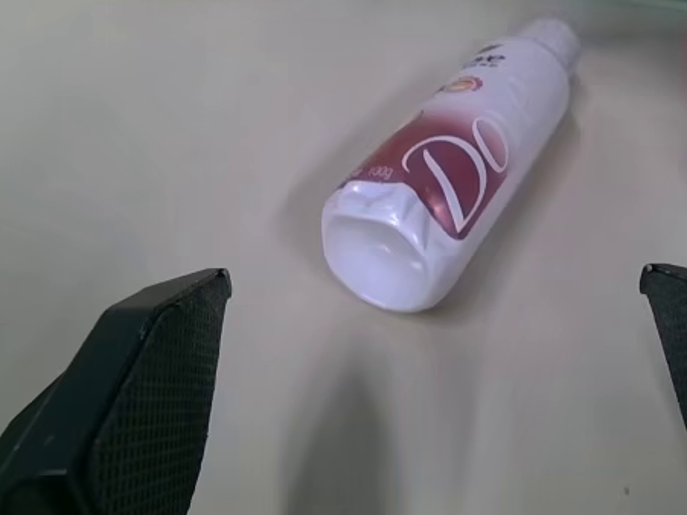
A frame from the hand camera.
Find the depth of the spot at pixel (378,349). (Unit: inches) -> 6.0 inches
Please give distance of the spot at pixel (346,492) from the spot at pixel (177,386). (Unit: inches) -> 2.4 inches
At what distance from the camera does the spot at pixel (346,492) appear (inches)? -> 4.9 inches
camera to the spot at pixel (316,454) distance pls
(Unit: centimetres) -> 13.0 centimetres
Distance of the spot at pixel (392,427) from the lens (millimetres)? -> 136 millimetres
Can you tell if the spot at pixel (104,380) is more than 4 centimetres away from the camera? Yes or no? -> yes
